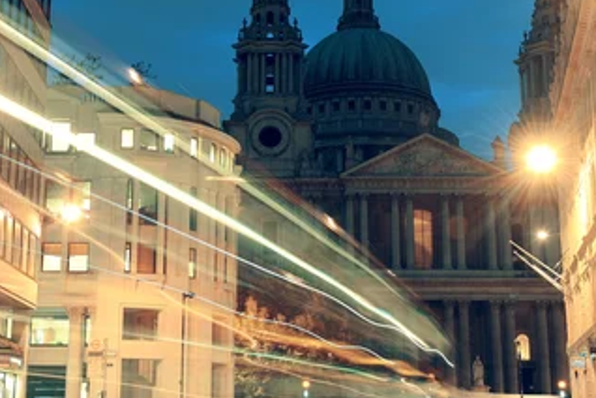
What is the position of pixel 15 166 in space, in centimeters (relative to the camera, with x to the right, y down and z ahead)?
(-1164, -135, 4328)

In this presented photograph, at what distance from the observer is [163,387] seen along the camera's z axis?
57.8 meters

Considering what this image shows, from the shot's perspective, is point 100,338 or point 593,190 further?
point 100,338

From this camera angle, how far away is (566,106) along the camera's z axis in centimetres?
5287

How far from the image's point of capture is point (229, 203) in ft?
215

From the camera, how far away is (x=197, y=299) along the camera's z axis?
6036 centimetres

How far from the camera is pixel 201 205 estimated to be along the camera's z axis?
6092cm

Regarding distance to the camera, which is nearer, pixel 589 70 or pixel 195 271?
pixel 589 70

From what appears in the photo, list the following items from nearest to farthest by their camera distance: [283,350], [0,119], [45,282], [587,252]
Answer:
[0,119]
[587,252]
[45,282]
[283,350]

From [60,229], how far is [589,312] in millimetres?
28150

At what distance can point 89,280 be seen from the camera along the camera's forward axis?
57445mm

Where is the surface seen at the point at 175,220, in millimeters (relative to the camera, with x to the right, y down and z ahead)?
(-7022, 1230, 60352)

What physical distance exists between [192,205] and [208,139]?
480cm

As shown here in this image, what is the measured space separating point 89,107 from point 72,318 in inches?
460

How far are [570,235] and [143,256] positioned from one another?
23.2 m

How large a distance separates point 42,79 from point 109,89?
11.5 meters

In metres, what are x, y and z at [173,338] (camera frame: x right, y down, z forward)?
(-6.89, 7.71, 58.48)

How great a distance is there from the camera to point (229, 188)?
6545cm

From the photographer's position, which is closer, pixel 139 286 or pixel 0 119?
pixel 0 119

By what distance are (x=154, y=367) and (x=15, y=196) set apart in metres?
18.1

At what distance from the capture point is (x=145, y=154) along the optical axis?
2356 inches

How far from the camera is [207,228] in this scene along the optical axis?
62.7 metres

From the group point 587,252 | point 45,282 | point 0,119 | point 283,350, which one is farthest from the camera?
point 283,350
